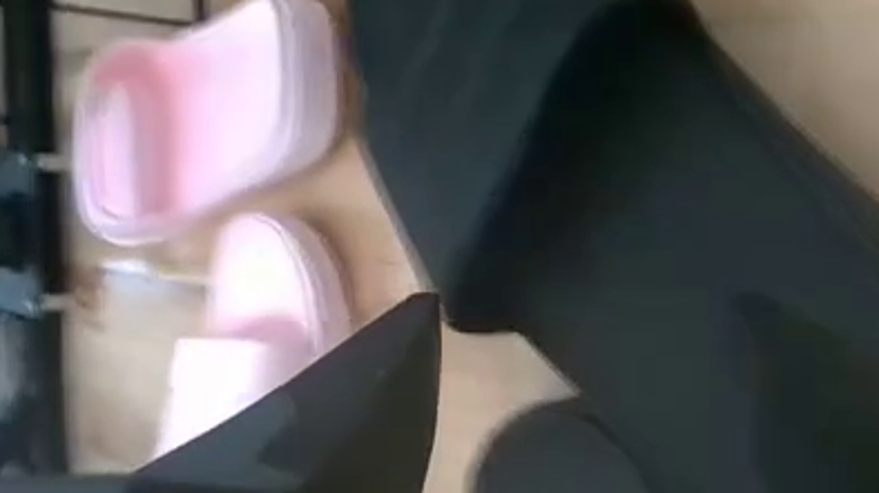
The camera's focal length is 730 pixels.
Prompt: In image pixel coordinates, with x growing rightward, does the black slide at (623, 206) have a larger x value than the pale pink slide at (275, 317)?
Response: yes

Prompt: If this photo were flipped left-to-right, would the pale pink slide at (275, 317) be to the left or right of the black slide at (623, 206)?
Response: right

